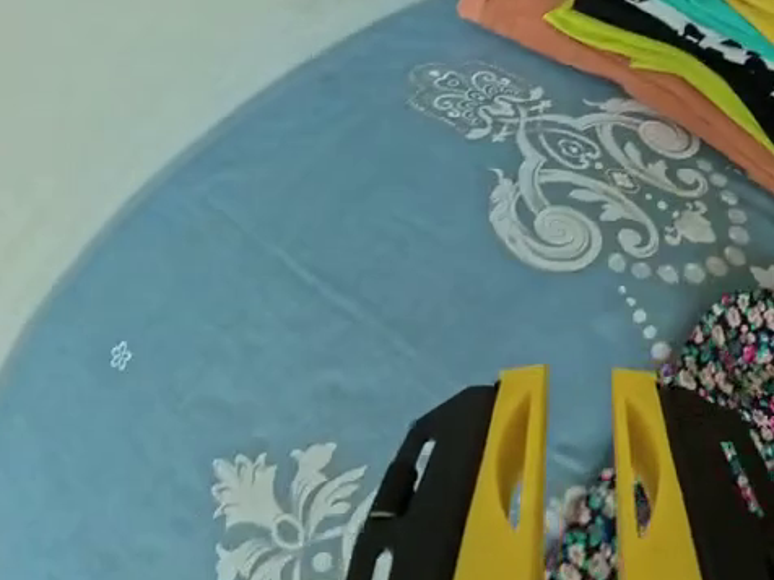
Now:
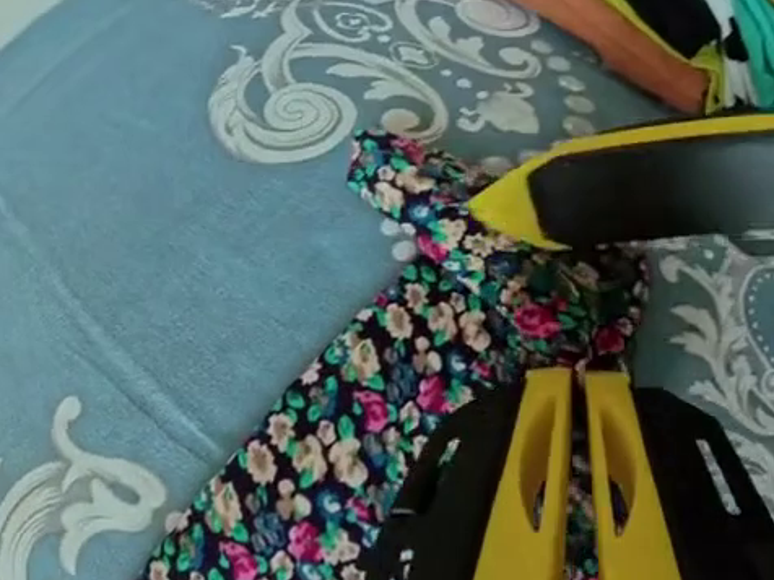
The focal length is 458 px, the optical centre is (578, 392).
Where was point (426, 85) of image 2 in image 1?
[638, 208]
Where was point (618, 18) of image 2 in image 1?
[758, 146]
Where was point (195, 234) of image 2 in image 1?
[514, 320]
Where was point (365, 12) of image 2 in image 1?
[578, 139]
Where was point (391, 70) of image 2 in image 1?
[612, 195]
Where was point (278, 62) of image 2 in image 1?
[532, 186]
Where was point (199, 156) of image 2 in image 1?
[497, 262]
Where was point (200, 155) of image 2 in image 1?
[498, 261]
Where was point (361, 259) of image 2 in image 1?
[627, 340]
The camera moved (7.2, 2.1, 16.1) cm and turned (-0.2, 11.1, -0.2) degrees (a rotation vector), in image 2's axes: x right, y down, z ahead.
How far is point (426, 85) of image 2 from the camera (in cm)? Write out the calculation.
Same point in image 1: (638, 208)
Lens distortion: too large to triangulate
Depth ≈ 23.6 cm
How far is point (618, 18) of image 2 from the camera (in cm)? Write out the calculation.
Same point in image 1: (758, 146)
Lens distortion: too large to triangulate
Depth ≈ 25.8 cm
